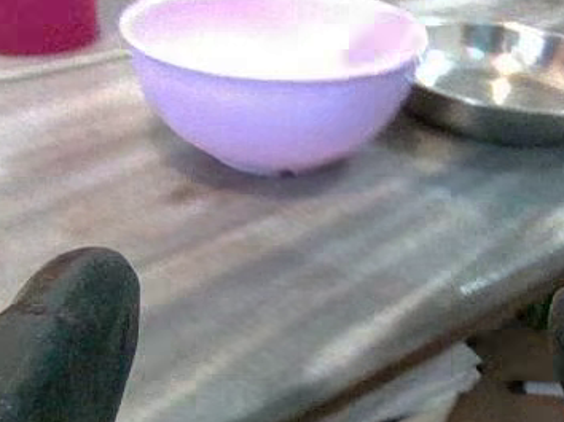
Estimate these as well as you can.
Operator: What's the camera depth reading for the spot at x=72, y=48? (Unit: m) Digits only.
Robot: 0.444
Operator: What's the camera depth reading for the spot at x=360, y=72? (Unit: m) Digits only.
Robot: 0.257
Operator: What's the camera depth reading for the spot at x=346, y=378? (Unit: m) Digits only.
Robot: 0.212
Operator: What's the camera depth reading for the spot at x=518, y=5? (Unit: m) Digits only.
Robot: 0.592
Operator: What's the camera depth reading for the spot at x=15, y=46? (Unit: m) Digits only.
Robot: 0.428
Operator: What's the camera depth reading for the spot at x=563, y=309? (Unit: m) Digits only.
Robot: 0.096
